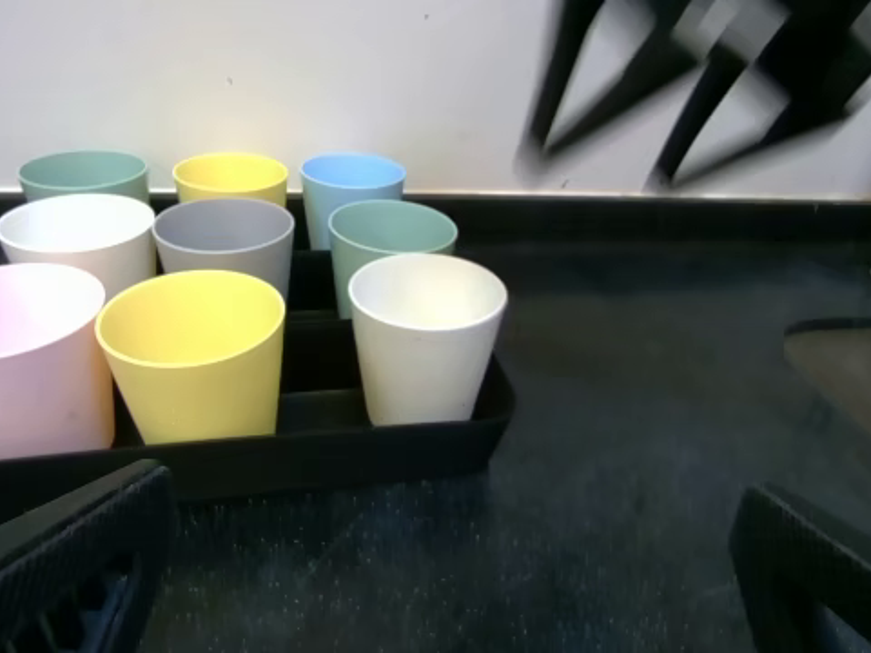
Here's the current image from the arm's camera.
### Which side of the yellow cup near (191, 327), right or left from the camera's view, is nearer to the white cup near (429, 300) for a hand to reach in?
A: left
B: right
B

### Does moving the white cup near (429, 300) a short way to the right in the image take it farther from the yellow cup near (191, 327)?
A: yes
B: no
A

